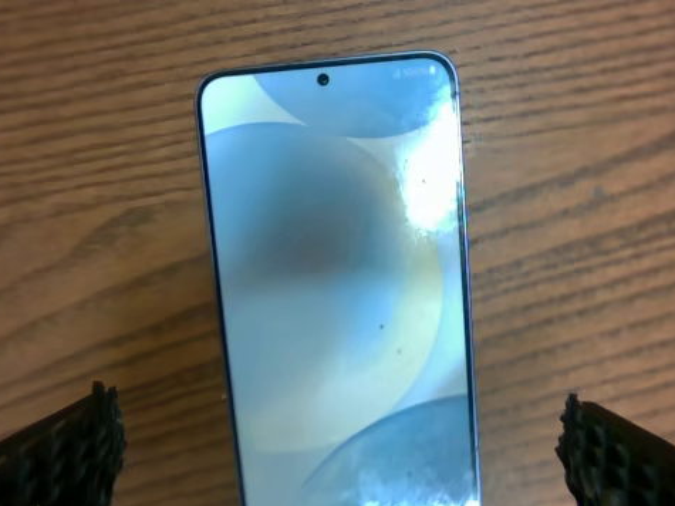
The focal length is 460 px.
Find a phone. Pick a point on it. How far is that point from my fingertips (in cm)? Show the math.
Where the fingertips would meet: at (343, 419), depth ≈ 9.5 cm
Phone: at (328, 134), depth ≈ 13.3 cm
Ahead = object depth - fingertip depth = 13.3 - 9.5 = 3.8 cm
Right of the fingertips ≈ -0.4 cm
Down from the fingertips ≈ -6.9 cm
Total distance = √(ahead² + right² + down²) = √(3.8² + (-0.4)² + (-6.9)²) = 7.9 cm
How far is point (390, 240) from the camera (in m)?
0.14
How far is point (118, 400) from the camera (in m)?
0.15
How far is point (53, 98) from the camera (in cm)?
14.2
